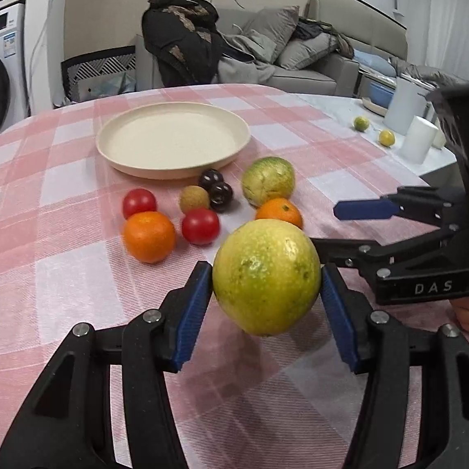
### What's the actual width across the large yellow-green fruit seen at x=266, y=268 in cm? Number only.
5.0

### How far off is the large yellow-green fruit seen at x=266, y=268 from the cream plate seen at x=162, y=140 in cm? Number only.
27.1

